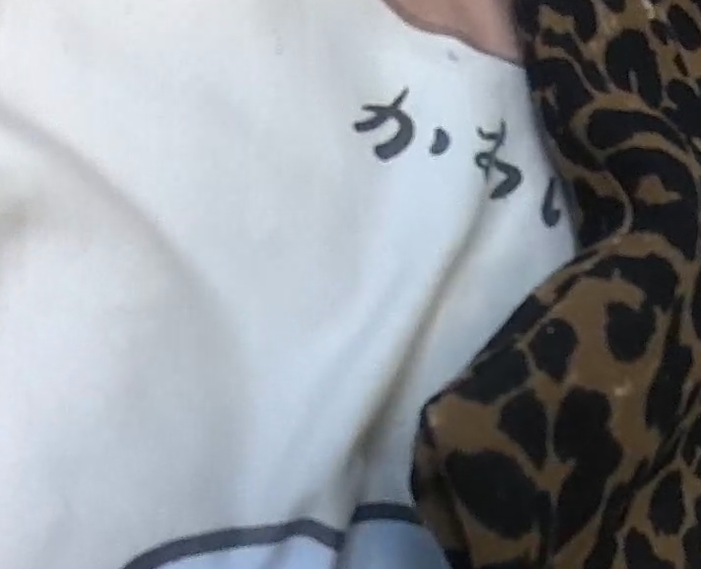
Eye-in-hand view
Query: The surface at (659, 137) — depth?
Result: 17.8 cm.
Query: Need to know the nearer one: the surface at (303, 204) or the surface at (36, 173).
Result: The surface at (36, 173).
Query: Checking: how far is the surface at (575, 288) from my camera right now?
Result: 15.7 cm.
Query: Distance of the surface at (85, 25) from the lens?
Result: 14.2 cm.
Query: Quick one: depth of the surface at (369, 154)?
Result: 16.3 cm.
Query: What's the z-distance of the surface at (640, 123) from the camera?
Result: 17.8 cm.
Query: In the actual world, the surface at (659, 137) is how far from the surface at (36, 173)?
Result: 14.9 cm.
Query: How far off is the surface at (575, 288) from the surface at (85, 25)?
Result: 12.3 cm.
